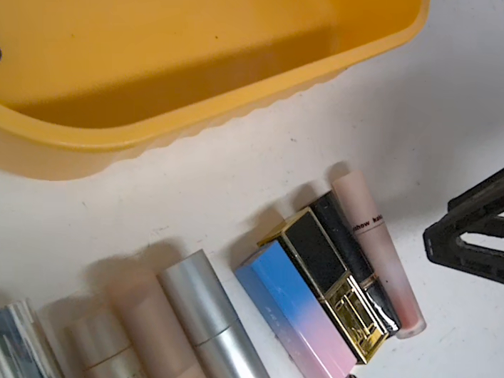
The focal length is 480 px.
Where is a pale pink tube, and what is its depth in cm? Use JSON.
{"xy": [353, 195], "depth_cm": 26.3}
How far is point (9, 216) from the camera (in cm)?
18.2
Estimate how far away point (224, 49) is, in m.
0.251
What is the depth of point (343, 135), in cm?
29.0
